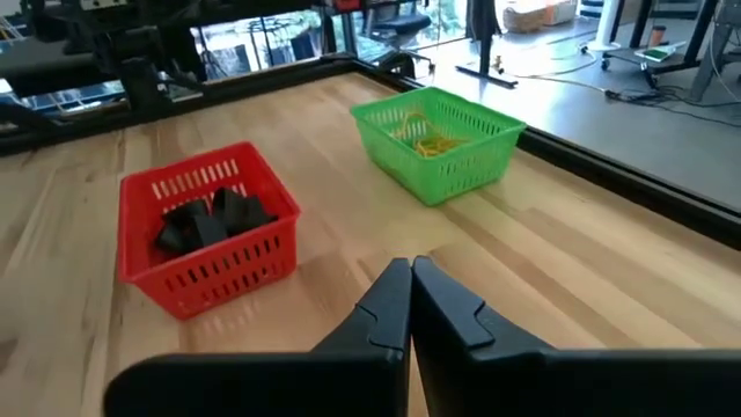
breadth of the green basket located at x=438, y=177 (centimeters) = 16.3
camera-nearest of the red basket located at x=193, y=282 and the green basket located at x=438, y=177 = red basket
the red basket located at x=193, y=282 width (real) (centimeters) = 11.4
3D distance between the green basket located at x=438, y=177 and the red basket located at x=193, y=282 (centimeters) = 19.9
